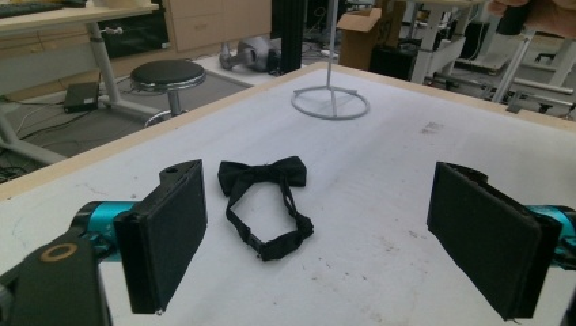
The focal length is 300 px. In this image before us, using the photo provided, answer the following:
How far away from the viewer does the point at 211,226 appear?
0.915 feet

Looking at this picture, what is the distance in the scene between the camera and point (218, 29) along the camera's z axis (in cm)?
295.0

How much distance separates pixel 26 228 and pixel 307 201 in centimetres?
26.5

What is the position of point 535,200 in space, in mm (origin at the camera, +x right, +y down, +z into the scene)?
(278, 42, 328)

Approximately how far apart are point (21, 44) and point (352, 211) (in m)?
2.286

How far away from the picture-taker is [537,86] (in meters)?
2.443

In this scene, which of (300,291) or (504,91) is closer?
(300,291)

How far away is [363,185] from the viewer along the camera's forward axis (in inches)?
13.28

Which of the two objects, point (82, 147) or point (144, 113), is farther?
point (144, 113)

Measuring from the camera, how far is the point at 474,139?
1.439 feet

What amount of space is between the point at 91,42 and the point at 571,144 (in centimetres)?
204.5

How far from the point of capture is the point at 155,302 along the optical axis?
0.223 ft

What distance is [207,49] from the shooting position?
2961 millimetres

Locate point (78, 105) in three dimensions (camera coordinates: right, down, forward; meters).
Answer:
(-1.345, -0.369, 1.873)

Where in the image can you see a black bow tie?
(265,200)

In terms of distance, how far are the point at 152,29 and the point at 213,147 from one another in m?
2.670

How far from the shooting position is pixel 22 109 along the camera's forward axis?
74.57 inches

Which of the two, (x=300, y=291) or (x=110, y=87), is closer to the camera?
(x=300, y=291)
